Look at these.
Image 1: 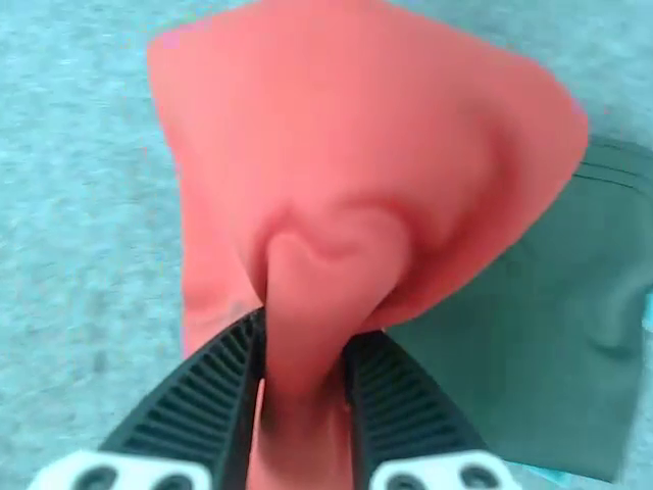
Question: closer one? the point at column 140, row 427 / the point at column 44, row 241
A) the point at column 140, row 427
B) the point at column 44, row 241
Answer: A

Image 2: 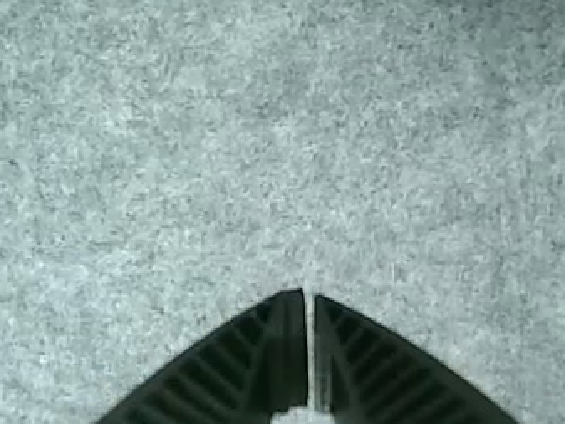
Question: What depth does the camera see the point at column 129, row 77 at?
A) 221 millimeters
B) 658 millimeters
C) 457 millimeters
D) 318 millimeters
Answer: A

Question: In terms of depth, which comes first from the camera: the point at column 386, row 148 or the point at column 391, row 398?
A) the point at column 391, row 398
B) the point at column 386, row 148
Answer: A

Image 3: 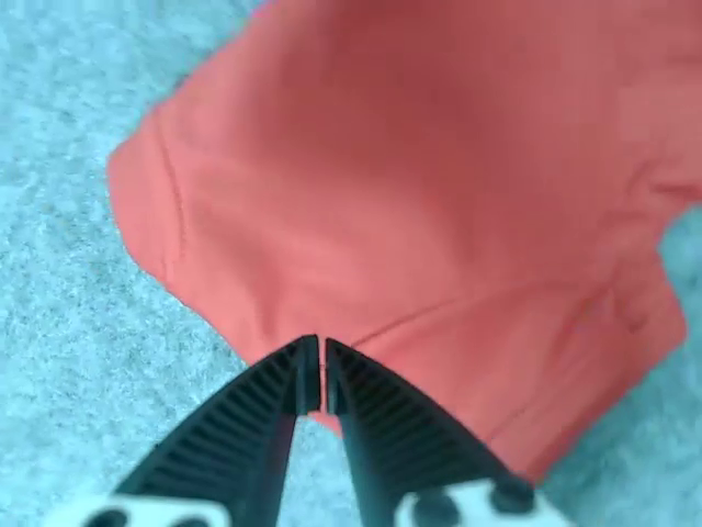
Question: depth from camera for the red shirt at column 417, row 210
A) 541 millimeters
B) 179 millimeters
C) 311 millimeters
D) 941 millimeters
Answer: B

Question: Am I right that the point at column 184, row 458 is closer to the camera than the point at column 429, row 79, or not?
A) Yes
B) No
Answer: A

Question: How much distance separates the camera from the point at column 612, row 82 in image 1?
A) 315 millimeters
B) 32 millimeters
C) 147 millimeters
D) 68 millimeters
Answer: A

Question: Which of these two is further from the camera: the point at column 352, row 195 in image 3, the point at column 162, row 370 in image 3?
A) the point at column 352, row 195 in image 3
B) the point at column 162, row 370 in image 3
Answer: B

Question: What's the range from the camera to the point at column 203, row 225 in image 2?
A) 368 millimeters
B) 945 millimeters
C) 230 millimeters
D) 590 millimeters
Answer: C

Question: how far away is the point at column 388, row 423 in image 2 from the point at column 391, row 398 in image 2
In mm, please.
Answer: 5 millimeters

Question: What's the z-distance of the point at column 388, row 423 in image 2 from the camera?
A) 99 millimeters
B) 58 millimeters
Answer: A

